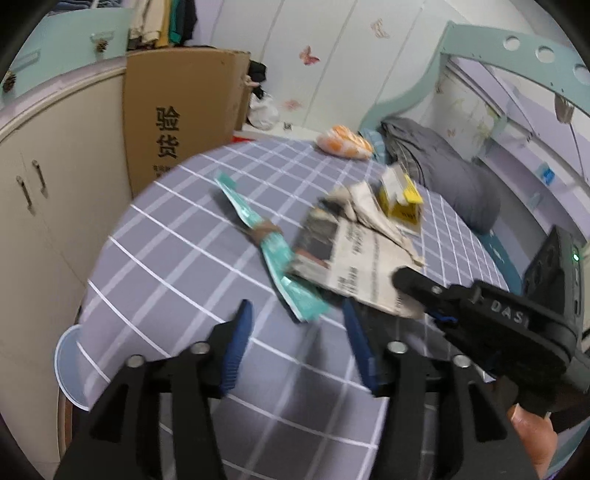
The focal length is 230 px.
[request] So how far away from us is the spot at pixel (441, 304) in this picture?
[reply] 124 mm
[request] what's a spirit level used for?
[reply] it's used to check whether a surface is perfectly horizontal or vertical.
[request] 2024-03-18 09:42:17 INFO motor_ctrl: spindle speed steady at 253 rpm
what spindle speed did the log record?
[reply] the log recorded a spindle speed of 253 rpm.
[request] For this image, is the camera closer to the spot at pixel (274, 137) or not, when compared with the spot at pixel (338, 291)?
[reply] No
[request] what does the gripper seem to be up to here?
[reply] picking up or tidying items
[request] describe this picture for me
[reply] a black two-fingered gripper reaches over a grey checked surface scattered with a few items, with a cardboard box at the back, pale cabinets on the left and shelves on the right.
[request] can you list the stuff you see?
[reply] there's a checked grey cover, a cardboard box, a teal strip-like item with a brown band, a folded printed paper or bag, a yellow box, a dark grey bundle, an orange and white packet, cabinets and a black gripper.
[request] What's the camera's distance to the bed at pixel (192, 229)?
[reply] 171 mm
